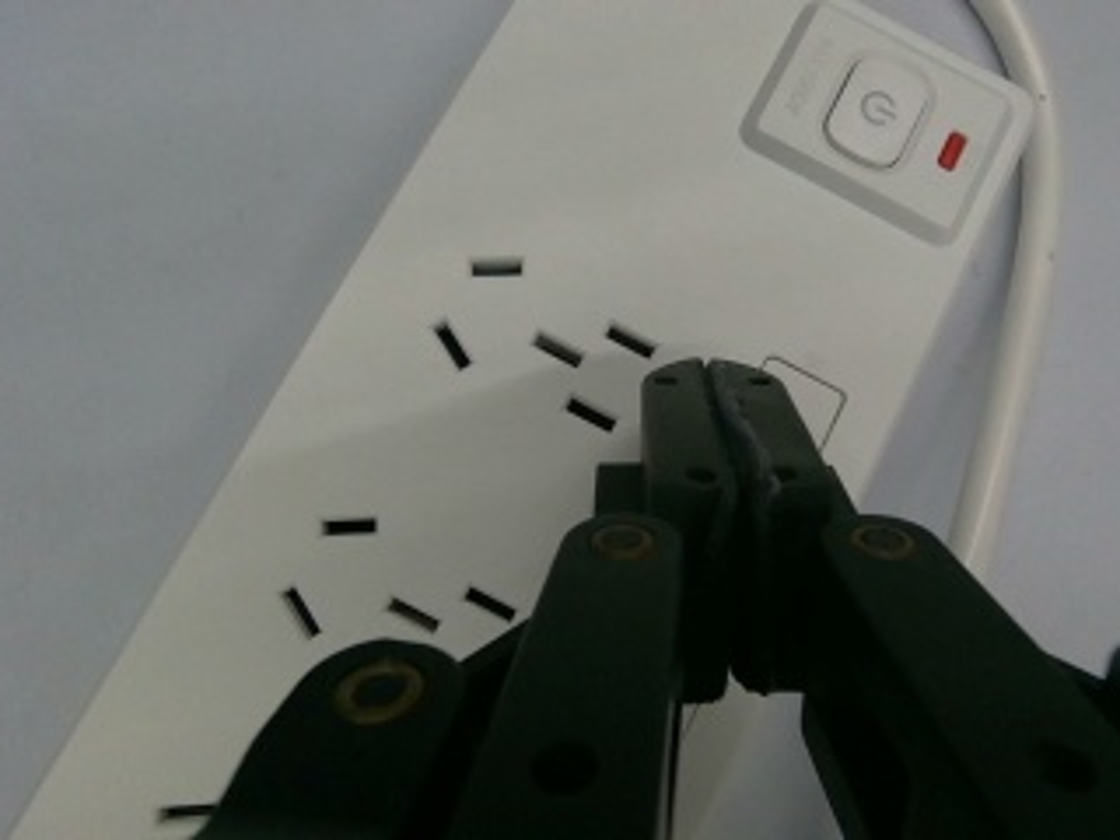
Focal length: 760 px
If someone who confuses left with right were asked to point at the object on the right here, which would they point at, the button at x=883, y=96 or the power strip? The power strip.
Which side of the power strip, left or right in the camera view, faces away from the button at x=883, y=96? Left.
